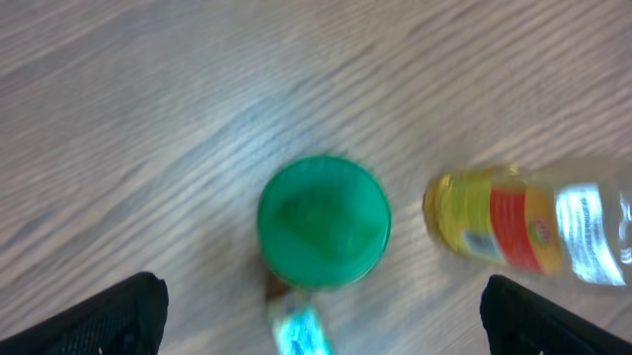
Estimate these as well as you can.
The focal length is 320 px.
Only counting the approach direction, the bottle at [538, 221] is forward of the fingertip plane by 46 millimetres.
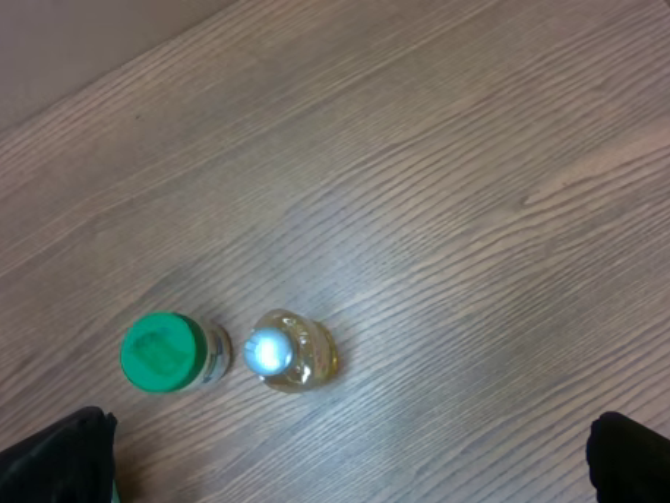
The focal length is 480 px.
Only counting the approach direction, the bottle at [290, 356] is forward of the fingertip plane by 230 millimetres.
